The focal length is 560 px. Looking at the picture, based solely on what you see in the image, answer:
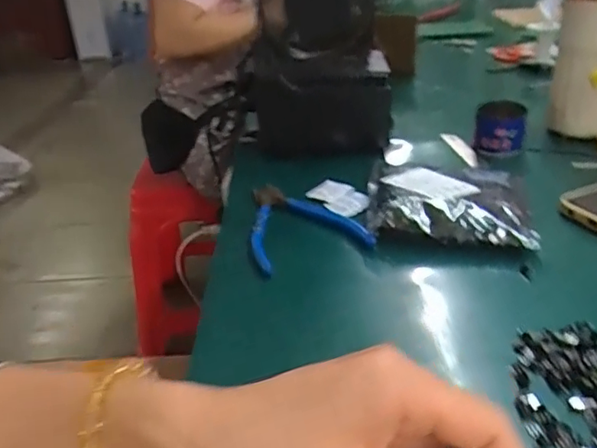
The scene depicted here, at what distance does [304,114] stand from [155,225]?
79.5cm

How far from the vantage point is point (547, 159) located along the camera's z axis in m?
0.586

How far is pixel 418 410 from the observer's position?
0.600 feet

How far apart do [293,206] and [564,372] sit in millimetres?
261

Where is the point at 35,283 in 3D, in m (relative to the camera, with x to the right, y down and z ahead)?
(-0.852, 0.192, 1.830)

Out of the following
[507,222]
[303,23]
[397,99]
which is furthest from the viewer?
[397,99]

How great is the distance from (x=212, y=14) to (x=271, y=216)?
0.662 metres

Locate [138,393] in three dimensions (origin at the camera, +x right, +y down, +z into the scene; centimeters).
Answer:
(-6.1, 6.5, 21.6)

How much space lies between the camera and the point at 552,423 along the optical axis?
29.0 cm

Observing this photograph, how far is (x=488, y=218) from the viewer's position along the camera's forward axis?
1.426 feet

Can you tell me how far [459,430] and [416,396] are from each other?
1.9 centimetres

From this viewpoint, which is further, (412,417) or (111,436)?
(111,436)

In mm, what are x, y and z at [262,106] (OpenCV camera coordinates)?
(-39, -129, 620)

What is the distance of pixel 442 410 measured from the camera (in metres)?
0.183

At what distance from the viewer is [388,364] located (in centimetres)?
19.0

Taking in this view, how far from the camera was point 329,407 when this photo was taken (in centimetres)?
17.8

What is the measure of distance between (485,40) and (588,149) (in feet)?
2.067

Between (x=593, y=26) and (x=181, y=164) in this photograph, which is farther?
(x=181, y=164)

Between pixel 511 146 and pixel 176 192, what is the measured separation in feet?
2.768

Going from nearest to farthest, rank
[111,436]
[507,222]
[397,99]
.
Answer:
1. [111,436]
2. [507,222]
3. [397,99]

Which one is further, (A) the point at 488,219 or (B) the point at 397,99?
(B) the point at 397,99

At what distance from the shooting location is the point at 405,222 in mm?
449

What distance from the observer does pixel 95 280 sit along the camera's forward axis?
1826 millimetres
